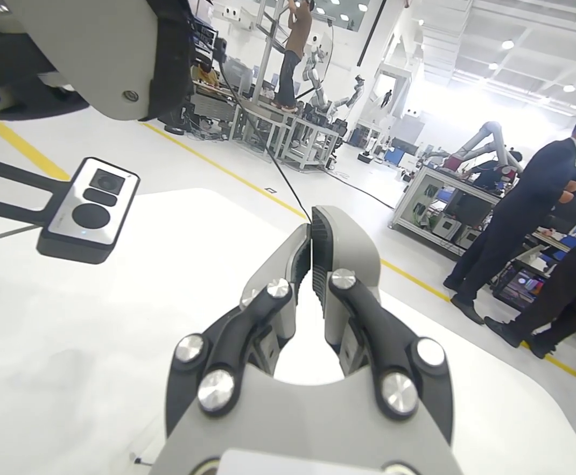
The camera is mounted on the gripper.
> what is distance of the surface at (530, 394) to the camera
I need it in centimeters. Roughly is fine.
47 cm, roughly.
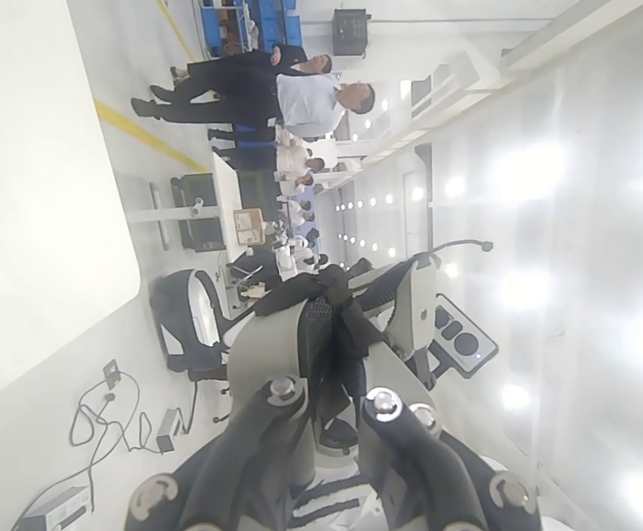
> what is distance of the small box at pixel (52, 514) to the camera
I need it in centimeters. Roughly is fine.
112 cm, roughly.
